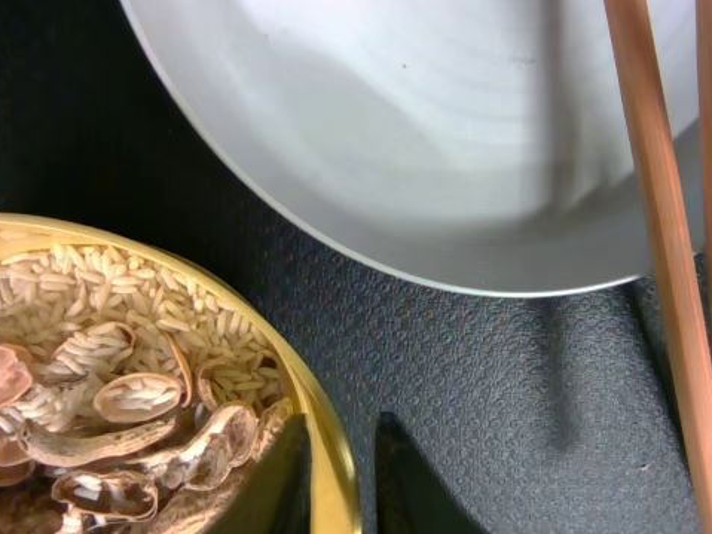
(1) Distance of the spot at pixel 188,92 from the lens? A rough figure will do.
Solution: 10 centimetres
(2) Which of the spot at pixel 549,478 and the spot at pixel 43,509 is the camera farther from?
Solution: the spot at pixel 549,478
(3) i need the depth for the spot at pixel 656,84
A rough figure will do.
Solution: 11 centimetres
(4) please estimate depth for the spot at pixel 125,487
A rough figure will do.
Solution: 11 centimetres
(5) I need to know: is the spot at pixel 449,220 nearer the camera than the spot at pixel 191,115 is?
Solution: no
